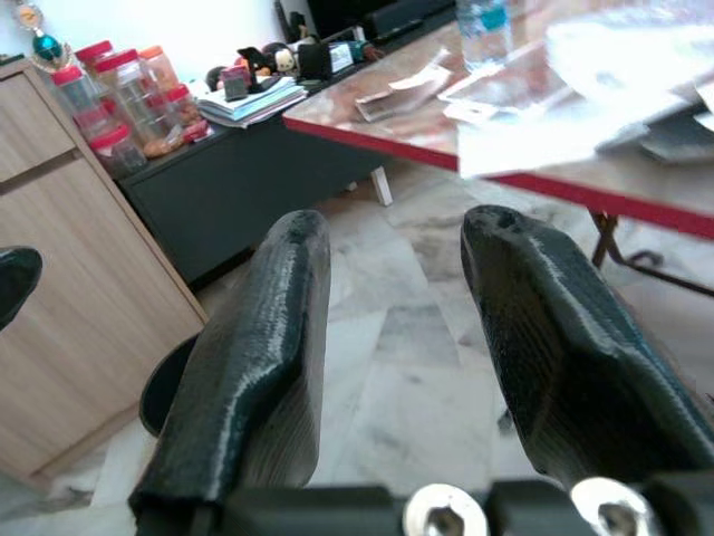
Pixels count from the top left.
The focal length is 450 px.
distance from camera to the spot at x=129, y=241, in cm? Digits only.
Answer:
107.0
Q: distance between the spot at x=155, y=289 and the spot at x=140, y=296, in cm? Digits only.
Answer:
3.9
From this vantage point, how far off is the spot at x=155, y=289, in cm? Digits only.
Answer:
114.7
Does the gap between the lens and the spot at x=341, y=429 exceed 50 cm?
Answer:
yes
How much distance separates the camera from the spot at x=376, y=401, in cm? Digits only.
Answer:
109.7
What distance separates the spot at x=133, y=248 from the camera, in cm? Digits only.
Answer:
108.0
